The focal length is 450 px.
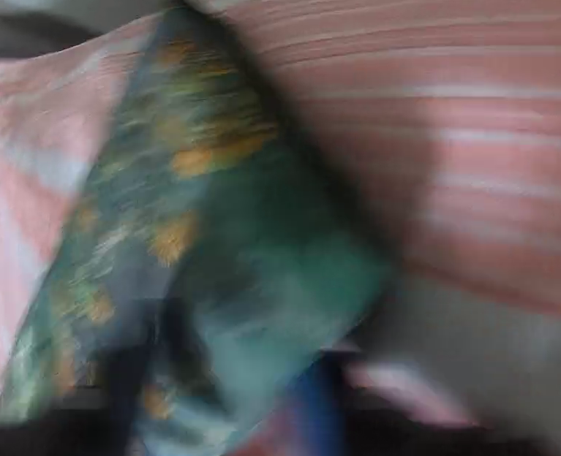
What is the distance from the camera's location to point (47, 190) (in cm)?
44.4

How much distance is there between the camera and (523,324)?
0.084 metres

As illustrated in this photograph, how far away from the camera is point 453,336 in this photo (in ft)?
0.315

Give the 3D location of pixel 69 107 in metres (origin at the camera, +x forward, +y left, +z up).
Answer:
(0.454, 0.233, 0.134)

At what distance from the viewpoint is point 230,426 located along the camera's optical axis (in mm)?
109

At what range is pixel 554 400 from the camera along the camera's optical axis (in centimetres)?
7.4

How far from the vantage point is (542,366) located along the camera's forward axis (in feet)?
0.257

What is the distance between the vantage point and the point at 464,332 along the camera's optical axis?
0.094 metres

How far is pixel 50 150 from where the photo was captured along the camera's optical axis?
0.475 meters

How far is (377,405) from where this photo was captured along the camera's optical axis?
0.287ft
